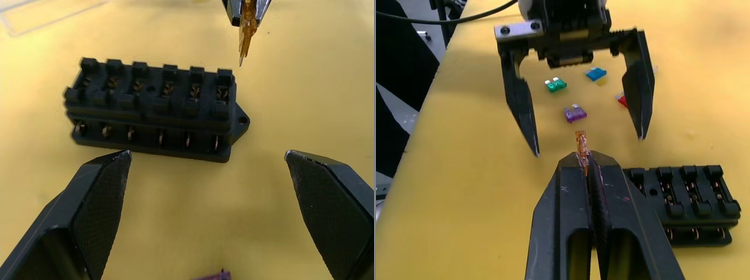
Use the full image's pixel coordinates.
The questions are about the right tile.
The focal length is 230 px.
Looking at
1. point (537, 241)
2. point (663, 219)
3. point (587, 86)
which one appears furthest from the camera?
point (587, 86)

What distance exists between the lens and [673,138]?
19.1cm

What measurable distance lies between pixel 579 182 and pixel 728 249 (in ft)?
0.45

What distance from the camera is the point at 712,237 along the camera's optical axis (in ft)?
0.45

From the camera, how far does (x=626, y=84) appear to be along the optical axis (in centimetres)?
18.4

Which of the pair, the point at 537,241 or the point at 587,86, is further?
the point at 587,86

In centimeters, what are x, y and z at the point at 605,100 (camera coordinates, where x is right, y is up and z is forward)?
(4.3, 3.8, 22.7)

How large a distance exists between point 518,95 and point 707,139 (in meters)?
0.16

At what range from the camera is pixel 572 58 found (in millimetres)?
186

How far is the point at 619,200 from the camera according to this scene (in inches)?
2.54

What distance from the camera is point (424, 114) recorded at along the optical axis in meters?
0.23

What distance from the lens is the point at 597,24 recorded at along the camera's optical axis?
0.480 feet

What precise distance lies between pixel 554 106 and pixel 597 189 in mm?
165

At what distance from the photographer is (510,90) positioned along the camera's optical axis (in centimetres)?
15.7

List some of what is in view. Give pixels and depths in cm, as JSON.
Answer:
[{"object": "orange fuse", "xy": [580, 146], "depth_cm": 10.3}]

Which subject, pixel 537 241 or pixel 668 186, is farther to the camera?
pixel 668 186

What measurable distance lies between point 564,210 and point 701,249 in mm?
132

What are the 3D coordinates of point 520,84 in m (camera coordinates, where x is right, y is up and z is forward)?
(-0.029, 0.037, 0.158)
